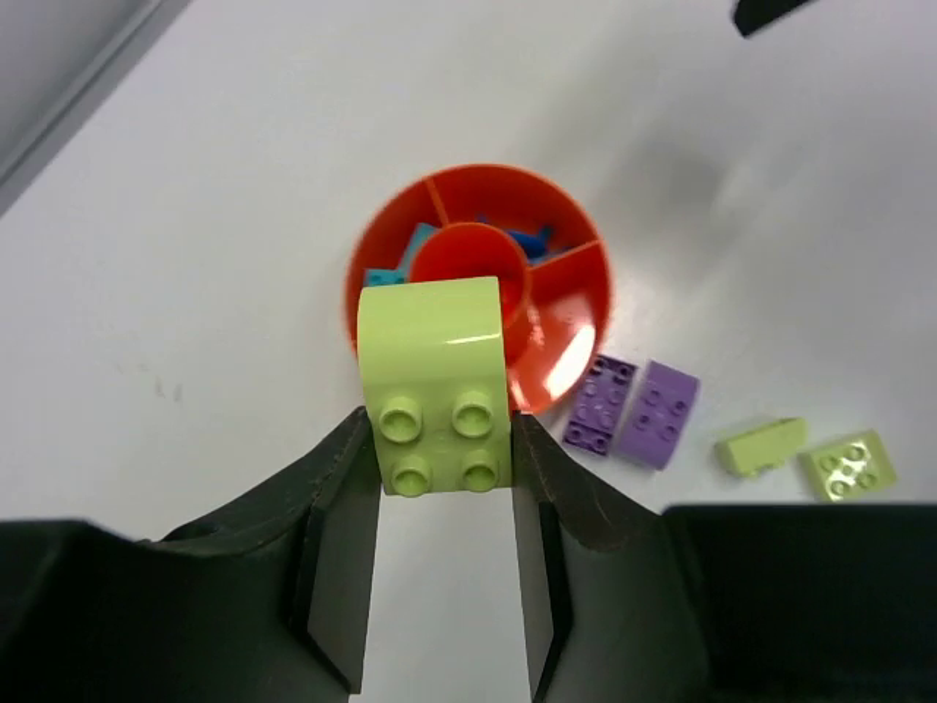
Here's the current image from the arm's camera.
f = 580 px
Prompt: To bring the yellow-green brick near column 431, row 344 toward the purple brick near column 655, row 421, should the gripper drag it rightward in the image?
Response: yes

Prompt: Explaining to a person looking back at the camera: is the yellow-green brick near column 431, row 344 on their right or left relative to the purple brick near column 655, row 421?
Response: right

